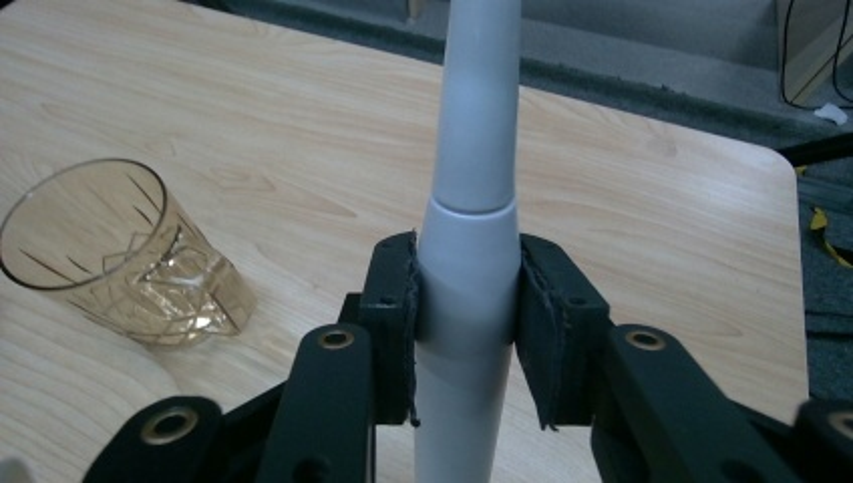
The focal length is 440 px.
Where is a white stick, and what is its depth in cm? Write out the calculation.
Pixel: (469, 254)
Edge pixels: (421, 240), (518, 242)
Size in pixels = sqrt((518 - 421)^2 + (242 - 240)^2) = 97 px
Real size: about 1.9 cm
Distance = focal length * real size / size in pixels = 440 * 1.9 / 97 = 8.6 cm
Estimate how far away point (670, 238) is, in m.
0.318
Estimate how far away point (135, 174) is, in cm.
23.6
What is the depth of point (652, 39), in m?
1.362
